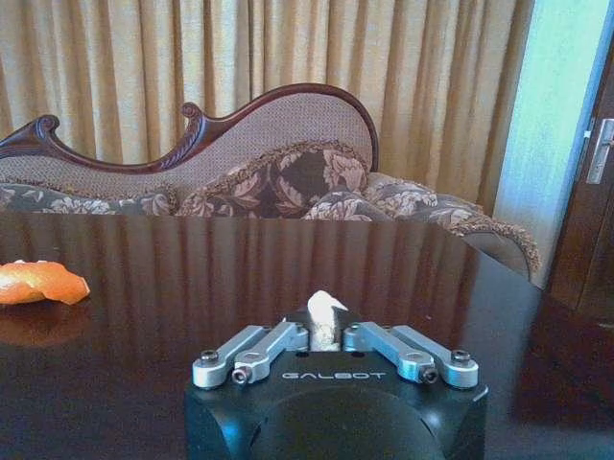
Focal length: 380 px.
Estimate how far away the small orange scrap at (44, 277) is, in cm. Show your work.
Real size: about 2.5 cm
Opposite edges: (44, 298), (45, 260)
Size in the image = sqrt((45 - 44)^2 + (298 - 260)^2) = 38 px
Distance from the camera = focal length * real size / size in the image = 380 * 2.5 / 38 = 25.0 cm
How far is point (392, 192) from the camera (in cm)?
128.3
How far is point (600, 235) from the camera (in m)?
1.46
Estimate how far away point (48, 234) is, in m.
0.38
